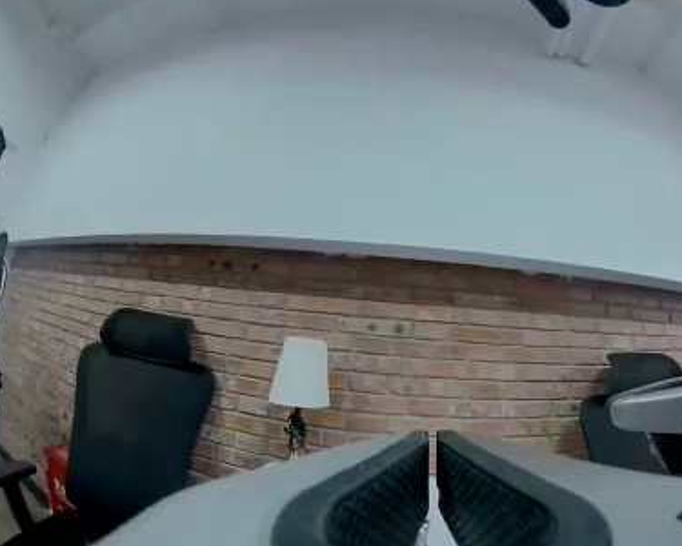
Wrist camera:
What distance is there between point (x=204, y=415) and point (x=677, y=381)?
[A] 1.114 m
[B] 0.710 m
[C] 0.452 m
[A]
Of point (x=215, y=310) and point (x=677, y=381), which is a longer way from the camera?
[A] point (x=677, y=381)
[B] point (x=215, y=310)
[B]
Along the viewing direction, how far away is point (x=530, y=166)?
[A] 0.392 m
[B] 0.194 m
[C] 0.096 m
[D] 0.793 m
[D]
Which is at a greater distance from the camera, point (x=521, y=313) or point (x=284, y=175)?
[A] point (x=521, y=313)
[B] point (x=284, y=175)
[B]
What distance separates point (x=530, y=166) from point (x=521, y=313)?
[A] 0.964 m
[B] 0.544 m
[B]
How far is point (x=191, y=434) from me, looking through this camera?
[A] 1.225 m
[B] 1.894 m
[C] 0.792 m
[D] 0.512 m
[C]
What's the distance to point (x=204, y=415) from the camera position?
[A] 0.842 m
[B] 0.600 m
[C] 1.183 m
[A]
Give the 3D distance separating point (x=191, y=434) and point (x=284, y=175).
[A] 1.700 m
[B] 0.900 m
[B]
